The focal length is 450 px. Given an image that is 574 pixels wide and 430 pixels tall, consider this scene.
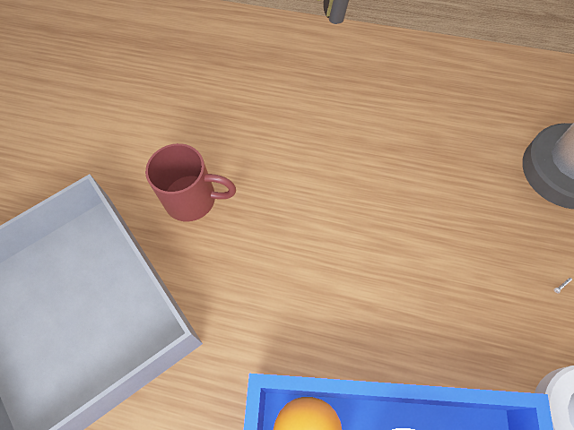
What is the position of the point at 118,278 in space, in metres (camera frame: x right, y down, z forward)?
(-0.220, 0.083, 0.592)

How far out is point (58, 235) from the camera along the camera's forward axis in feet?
2.037

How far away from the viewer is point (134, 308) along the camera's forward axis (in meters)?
0.574

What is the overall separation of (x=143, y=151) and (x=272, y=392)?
0.393 meters

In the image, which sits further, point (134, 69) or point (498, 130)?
point (134, 69)

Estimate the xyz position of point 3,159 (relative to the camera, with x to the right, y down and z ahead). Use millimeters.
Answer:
(-427, -83, 680)

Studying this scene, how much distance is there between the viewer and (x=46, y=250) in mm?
612

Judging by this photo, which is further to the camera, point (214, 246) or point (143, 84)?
point (143, 84)

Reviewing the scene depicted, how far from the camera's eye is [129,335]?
0.560 metres

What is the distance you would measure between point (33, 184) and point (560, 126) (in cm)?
75.8

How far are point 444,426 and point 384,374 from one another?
8.3 cm

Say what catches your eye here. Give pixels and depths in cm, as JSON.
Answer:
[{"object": "mug", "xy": [179, 175], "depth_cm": 64.5}]

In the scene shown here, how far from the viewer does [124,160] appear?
673 millimetres

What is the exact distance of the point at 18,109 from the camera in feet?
2.363

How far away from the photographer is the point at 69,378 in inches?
21.26

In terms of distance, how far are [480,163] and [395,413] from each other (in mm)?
366

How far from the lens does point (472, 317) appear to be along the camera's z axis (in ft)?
1.836
